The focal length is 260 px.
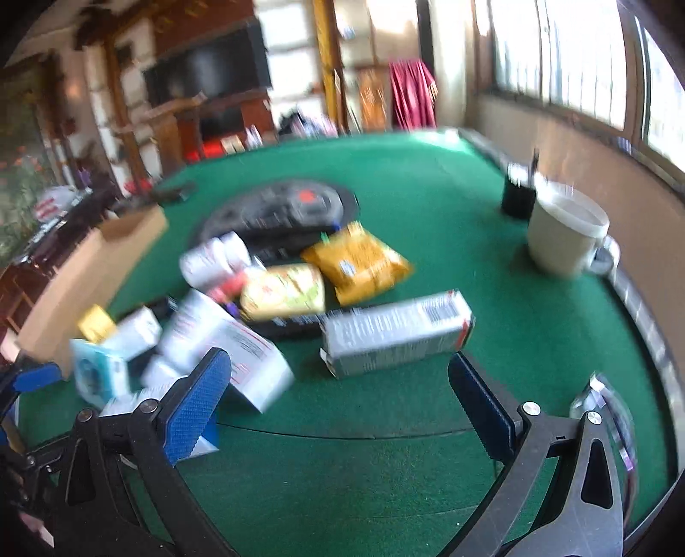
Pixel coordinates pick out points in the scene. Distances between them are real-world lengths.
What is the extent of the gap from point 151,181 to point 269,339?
2.88m

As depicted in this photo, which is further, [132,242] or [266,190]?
[266,190]

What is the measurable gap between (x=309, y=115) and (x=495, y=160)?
5.112ft

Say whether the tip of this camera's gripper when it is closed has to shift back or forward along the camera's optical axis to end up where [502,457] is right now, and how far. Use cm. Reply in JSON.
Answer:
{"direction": "back", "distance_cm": 7.4}

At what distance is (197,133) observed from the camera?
2.994ft

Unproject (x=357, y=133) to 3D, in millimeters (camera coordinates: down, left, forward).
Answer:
(-382, -48, 611)

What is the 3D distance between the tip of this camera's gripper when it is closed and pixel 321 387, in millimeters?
40

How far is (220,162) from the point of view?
58.6cm

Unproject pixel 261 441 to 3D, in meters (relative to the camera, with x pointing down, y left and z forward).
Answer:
(0.095, 0.045, 0.130)

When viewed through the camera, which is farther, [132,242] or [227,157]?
[227,157]

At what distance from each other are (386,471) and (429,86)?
50.32 inches

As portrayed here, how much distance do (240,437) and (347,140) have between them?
0.60 meters

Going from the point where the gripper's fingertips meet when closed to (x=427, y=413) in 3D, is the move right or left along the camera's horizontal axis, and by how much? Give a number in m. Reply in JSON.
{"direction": "right", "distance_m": 0.051}

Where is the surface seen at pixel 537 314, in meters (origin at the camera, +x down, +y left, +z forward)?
(0.027, -0.161, 0.168)

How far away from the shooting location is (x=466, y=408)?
3.37 inches

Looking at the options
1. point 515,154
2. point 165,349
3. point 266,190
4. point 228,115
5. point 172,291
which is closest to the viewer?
point 165,349

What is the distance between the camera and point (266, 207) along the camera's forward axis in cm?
33.8

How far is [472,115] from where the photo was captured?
1464 mm

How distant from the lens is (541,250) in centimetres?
19.2

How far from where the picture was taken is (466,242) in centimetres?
24.3

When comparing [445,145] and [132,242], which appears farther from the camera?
[445,145]

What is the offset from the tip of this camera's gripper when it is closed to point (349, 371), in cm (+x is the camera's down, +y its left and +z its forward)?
(1.8, -0.5, 2.3)

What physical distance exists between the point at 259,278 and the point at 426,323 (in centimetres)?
13.1

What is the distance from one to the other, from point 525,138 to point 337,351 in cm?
154.3

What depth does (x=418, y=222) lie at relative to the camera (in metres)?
0.28

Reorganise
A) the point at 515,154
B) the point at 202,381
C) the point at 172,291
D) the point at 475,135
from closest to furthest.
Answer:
1. the point at 202,381
2. the point at 172,291
3. the point at 475,135
4. the point at 515,154

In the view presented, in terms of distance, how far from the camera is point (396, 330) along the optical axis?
0.15 m
